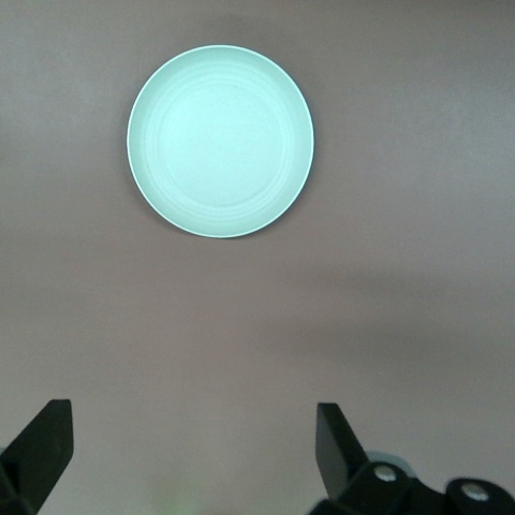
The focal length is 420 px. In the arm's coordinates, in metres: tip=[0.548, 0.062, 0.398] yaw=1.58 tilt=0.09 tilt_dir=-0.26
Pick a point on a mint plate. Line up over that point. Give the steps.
Mint plate: pixel (219, 138)
Going straight down, the gripper lands at: (221, 245)
Offset right in the image ≈ 0.000 m
Offset up in the image ≈ 0.136 m
Image right, in the arm's axes = (cos(yaw), sin(yaw)) = (cos(1.58), sin(1.58)) = (-0.009, 1.000)
Image up, in the arm's axes = (-sin(yaw), cos(yaw)) = (-1.000, -0.009)
Move = offset right × image right + offset up × image up = 0.000 × (-0.009, 1.000) + 0.136 × (-1.000, -0.009) = (-0.136, -0.001) m
Target = tip + move = (0.548, 0.062) + (-0.136, -0.001) = (0.412, 0.061) m
Length of the move = √((-0.136)² + (-0.001)²) = 0.136 m
Lined up before moving (within 0.02 m)? 0.136 ≥ 0.02, so no
